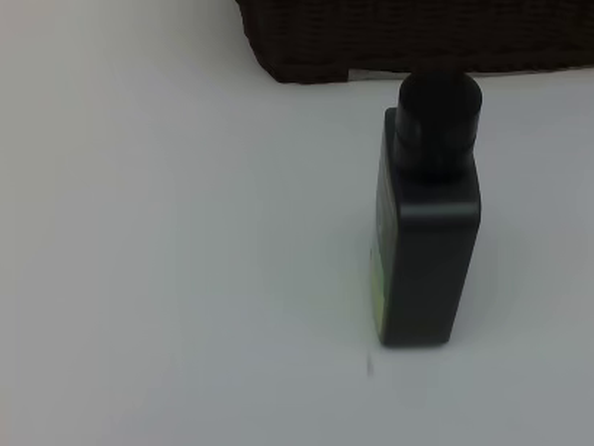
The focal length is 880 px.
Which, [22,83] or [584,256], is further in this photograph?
[22,83]

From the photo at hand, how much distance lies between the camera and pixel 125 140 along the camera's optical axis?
19.57 inches

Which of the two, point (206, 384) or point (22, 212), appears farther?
point (22, 212)

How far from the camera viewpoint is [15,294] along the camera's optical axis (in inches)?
17.03

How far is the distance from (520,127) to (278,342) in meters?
0.198

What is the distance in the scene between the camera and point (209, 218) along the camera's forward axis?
46.3 centimetres

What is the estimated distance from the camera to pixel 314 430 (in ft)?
1.271

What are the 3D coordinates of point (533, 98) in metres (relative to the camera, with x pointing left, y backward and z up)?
(-0.140, -0.520, 0.074)

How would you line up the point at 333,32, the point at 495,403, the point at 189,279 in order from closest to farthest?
1. the point at 495,403
2. the point at 189,279
3. the point at 333,32

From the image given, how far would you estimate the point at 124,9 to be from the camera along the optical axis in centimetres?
56.7

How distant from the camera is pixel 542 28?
1.630ft

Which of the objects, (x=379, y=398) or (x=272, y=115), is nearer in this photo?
(x=379, y=398)

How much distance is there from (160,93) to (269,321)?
0.554 ft

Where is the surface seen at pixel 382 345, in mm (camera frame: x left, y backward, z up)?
(-40, -410, -57)

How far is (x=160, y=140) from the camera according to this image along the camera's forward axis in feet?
1.632

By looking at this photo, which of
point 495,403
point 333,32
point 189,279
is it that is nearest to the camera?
point 495,403

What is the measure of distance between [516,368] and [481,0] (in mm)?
198

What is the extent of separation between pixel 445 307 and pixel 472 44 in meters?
0.194

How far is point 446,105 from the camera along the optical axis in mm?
302

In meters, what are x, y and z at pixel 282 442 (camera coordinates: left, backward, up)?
(0.007, -0.384, -0.097)

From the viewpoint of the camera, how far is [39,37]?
1.801ft

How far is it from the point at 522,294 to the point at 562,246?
0.040 metres

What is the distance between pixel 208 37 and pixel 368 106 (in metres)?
0.112
